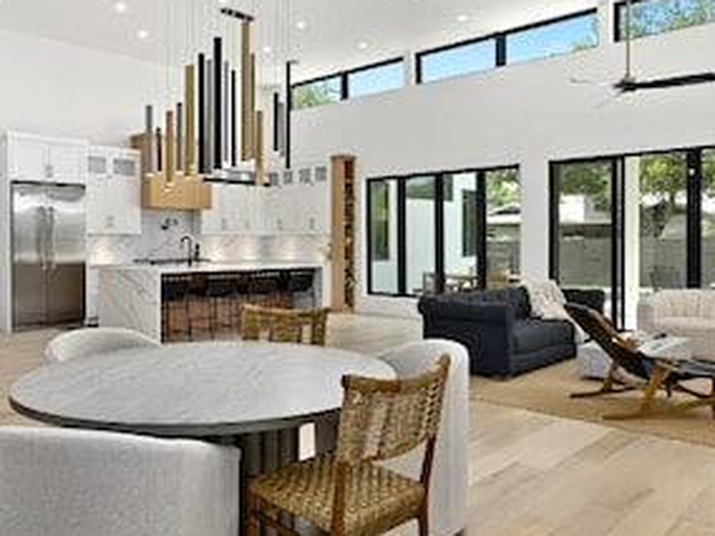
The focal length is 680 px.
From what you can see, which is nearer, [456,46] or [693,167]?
[693,167]

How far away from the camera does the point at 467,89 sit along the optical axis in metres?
9.87

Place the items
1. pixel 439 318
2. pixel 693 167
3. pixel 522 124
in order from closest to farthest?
1. pixel 439 318
2. pixel 693 167
3. pixel 522 124

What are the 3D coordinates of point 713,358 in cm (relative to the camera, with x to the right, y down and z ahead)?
(342, 86, 685)

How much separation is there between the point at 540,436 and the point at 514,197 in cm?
559

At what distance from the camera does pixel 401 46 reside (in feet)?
34.6

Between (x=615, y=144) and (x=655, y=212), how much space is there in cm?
94

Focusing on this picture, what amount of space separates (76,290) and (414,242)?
16.8 ft

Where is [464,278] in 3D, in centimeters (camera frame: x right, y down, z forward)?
(158, 13, 1038)

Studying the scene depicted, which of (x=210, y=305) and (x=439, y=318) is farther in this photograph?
(x=210, y=305)

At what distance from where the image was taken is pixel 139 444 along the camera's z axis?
172 centimetres

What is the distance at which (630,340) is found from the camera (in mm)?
5733

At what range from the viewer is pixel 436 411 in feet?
7.32

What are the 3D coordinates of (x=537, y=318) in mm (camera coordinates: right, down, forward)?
(1775, 485, 6951)

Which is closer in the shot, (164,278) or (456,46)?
(164,278)

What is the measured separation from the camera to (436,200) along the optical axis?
10535mm

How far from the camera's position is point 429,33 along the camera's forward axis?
986cm

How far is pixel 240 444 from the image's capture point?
2.54 metres

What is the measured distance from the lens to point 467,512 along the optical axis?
10.4 feet

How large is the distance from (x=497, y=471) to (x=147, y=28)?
7893 mm

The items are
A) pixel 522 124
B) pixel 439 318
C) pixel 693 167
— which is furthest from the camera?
pixel 522 124

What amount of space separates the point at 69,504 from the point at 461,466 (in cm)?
173

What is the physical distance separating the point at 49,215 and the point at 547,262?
6697mm
